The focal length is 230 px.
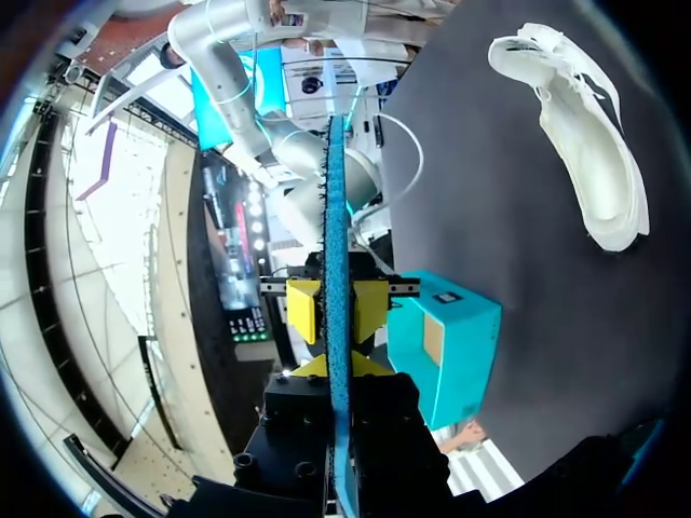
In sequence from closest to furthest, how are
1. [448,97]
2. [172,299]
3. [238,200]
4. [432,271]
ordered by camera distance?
[448,97]
[432,271]
[172,299]
[238,200]

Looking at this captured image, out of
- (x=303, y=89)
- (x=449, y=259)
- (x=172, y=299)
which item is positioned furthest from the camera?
(x=172, y=299)

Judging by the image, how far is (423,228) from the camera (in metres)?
0.670

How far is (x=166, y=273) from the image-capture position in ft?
13.198

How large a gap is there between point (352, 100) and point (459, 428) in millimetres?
4681

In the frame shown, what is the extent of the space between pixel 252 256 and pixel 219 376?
3.418m

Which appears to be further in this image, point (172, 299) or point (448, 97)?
point (172, 299)

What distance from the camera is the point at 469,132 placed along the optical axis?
1.166 feet

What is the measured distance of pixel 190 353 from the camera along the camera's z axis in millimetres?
4060

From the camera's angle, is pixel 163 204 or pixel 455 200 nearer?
pixel 455 200

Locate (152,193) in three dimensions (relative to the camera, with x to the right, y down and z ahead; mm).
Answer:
(-4239, -1567, 3581)

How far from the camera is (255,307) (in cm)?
586.5

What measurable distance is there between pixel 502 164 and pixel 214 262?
6505 mm

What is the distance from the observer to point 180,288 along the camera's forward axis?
4212mm

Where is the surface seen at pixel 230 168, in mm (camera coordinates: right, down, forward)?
(-3120, -2634, 5378)

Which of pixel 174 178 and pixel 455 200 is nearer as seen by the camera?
pixel 455 200

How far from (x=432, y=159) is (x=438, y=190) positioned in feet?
0.291

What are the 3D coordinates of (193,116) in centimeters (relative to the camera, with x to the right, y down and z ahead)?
(-253.1, -250.8, 263.0)

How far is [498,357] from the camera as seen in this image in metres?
0.362

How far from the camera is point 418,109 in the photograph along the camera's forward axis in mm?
519

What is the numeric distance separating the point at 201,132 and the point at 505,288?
5.813 ft

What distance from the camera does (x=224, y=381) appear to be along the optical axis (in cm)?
499.2

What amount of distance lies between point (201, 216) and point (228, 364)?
4127 millimetres
